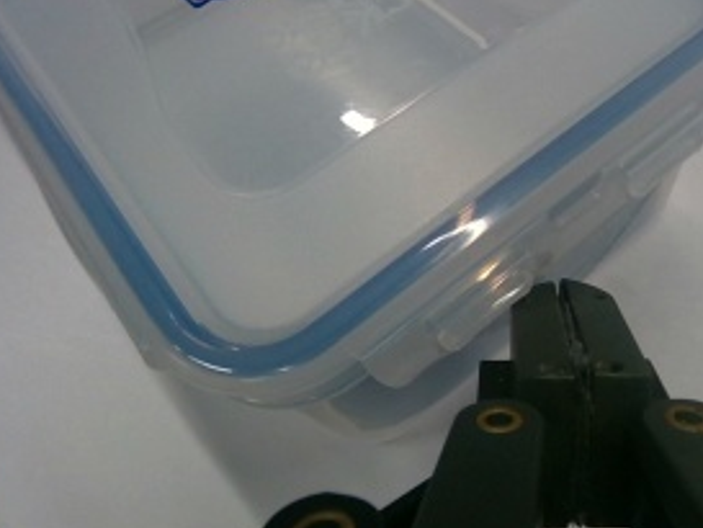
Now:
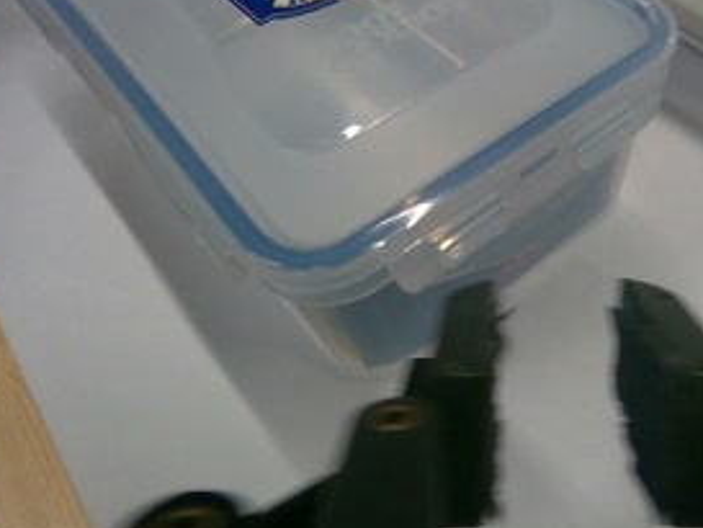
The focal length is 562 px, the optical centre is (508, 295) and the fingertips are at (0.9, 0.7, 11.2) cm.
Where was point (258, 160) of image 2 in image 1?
[191, 208]
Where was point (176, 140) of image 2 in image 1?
[82, 185]
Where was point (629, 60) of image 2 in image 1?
[699, 40]
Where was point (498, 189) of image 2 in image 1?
[519, 238]
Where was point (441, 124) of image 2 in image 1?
[451, 136]
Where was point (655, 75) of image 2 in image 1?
out of view
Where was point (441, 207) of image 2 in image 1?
[439, 271]
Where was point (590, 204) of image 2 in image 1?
[636, 221]
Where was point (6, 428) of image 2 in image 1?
out of view
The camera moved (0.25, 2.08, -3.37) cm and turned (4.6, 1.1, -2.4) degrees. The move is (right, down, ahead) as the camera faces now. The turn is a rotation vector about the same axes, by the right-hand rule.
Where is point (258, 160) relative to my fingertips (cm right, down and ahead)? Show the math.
Same point in image 1: (191, 208)
Lens distortion: small
Without the rotation = (191, 208) rotated by (-4.6, -1.1, 2.4) degrees = (183, 240)
Shift in y = 240 − 160 = 80 px
Pixels from centre = 240 − 295 = -55 px
Depth = (focal length × move down − pixels from centre × move ahead) ÷ shift = (562 × 2.08 − (-55) × (-3.37)) ÷ 80 = (1168.96 − 185.35) ÷ 80 = 983.61 ÷ 80 = 12.3 cm
Right of the camera = (x − centre x) × depth ÷ focal length = (258 − 508) × 12.3 ÷ 562 = -5.5 cm
Down from the camera = (y − centre y) × depth ÷ focal length = (160 − 295) × 12.3 ÷ 562 = -3.0 cm
From the fingertips = (right, down, depth) − fingertips = (-5.5, -3.0, 12.3) − (0.9, 0.7, 11.2) = (-6.4, -3.7, 1.1) cm
Is that point where the fingertips would close? no
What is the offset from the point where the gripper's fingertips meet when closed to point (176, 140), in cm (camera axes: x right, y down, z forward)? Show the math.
Same point in image 1: (82, 185)
Lens distortion: small
Without the rotation = (82, 185) rotated by (-4.6, -1.1, 2.4) degrees = (75, 212)
Shift in x = 75 − 176 = -101 px
Pixels from centre = 75 − 508 = -433 px
Depth = (focal length × move right − pixels from centre × move ahead) ÷ shift = (562 × 0.25 − (-433) × (-3.37)) ÷ (-101) = (140.5 − 1459.21) ÷ (-101) = -1318.71 ÷ (-101) = 13.1 cm
Right of the camera = (x − centre x) × depth ÷ focal length = (176 − 508) × 13.1 ÷ 562 = -7.7 cm
Down from the camera = (y − centre y) × depth ÷ focal length = (140 − 295) × 13.1 ÷ 562 = -3.6 cm
From the fingertips = (right, down, depth) − fingertips = (-7.7, -3.6, 13.1) − (0.9, 0.7, 11.2) = (-8.6, -4.3, 1.9) cm
Is that point where the fingertips would close? no
